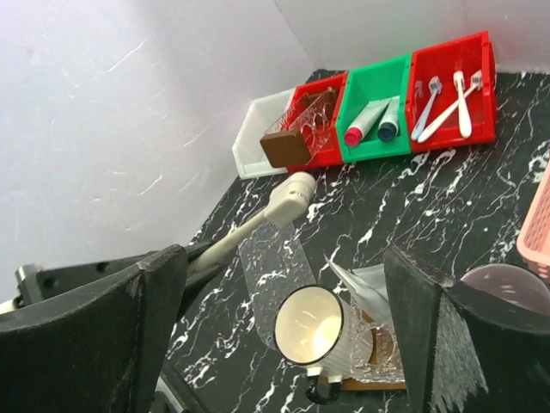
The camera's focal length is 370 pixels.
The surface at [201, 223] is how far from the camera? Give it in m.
0.841 m

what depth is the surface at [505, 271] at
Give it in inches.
13.0 in

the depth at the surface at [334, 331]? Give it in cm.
38.2 cm

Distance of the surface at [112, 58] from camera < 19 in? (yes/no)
no

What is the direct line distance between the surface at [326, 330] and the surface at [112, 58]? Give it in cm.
56.9 cm

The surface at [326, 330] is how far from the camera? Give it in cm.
38.8 cm

